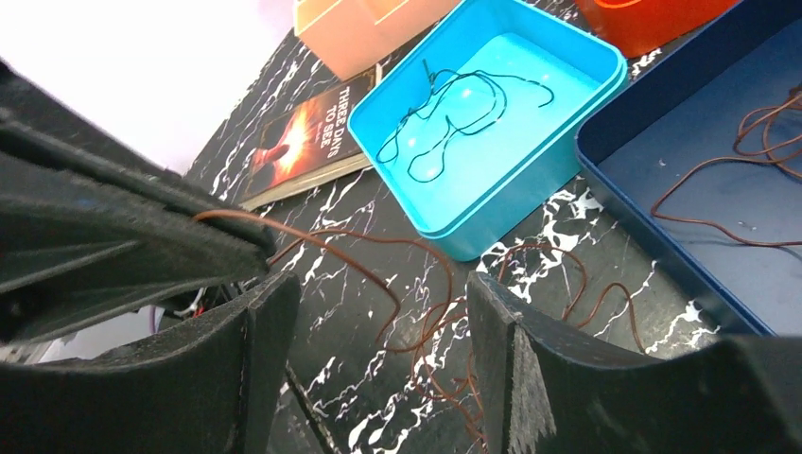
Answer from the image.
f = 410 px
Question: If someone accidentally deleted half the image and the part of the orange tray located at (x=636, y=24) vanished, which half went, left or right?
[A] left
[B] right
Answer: B

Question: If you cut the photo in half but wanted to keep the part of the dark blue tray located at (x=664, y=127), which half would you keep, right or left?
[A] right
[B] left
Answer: A

